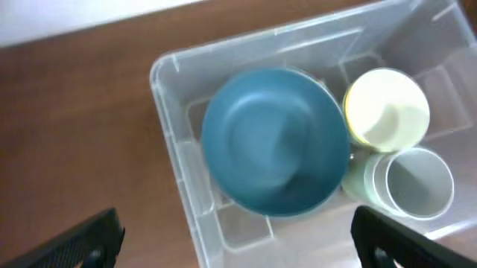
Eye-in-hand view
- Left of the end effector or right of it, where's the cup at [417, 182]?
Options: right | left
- right
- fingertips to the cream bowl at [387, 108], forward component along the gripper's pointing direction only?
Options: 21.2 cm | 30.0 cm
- 30.0 cm
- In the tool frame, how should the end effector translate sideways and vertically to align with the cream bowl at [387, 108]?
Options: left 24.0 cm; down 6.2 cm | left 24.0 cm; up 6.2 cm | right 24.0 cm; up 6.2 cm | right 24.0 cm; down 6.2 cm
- right 24.0 cm; down 6.2 cm
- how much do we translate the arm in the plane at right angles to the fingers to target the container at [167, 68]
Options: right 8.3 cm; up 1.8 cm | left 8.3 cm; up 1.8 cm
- left 8.3 cm; up 1.8 cm
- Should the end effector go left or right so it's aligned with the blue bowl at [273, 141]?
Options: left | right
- right
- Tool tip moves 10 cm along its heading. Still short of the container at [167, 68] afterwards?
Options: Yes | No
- Yes
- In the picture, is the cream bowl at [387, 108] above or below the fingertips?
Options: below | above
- above
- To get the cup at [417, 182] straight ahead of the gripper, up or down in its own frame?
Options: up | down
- down
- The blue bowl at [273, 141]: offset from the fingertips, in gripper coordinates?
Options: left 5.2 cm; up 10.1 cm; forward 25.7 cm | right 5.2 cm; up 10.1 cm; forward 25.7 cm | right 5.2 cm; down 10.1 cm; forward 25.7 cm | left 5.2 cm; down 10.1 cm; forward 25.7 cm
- right 5.2 cm; down 10.1 cm; forward 25.7 cm
